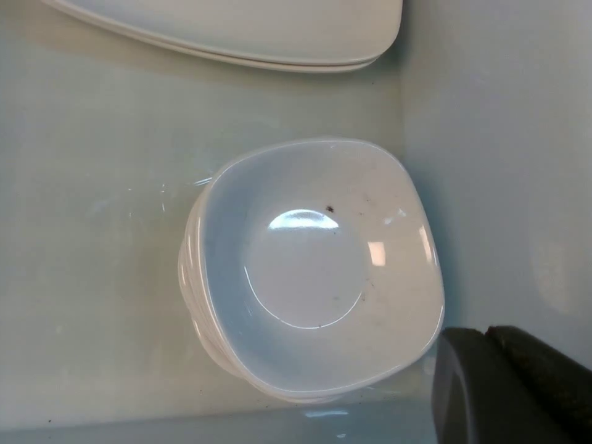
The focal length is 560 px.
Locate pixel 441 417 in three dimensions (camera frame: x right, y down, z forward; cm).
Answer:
(2.8, 3.8, 10.9)

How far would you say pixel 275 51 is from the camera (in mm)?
333

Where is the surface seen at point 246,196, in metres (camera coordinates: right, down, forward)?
(-0.026, -0.013, 0.290)

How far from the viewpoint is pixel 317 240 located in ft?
1.022

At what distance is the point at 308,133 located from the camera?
0.360 m

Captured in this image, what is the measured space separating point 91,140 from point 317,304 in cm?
15.9

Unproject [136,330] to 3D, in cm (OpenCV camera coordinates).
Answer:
(-8.8, 6.0, 30.2)

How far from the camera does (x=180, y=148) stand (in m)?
0.331

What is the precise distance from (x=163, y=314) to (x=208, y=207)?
0.077 meters

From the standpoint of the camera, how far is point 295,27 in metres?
0.343

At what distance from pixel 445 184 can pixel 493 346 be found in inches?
9.60

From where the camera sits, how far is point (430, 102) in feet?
1.165

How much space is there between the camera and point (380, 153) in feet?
0.997

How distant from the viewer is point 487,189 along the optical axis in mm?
309

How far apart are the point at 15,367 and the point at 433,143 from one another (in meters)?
0.270

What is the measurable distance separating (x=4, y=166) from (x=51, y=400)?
128 mm

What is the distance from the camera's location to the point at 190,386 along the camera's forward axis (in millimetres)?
305

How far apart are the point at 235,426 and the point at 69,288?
4.67 inches
